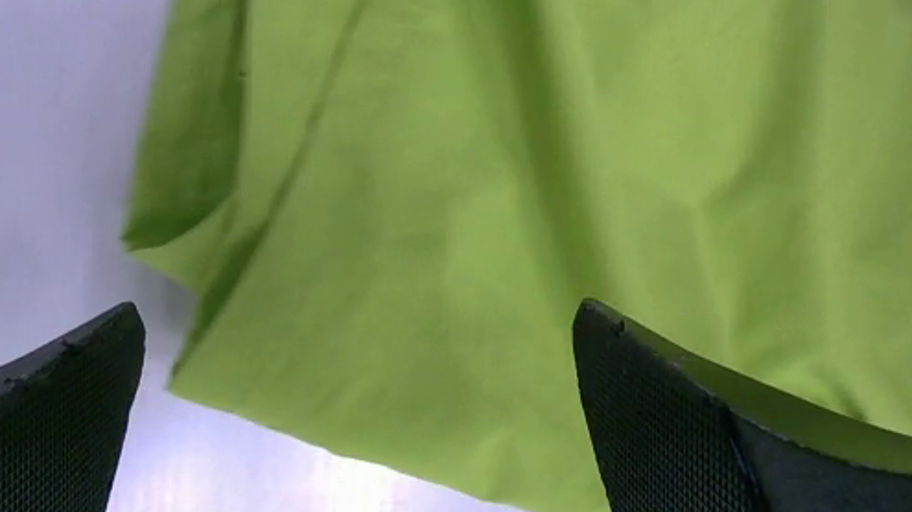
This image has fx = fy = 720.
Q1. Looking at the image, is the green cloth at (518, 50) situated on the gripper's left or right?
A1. I'd say right.

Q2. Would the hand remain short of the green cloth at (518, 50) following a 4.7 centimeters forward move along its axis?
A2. yes

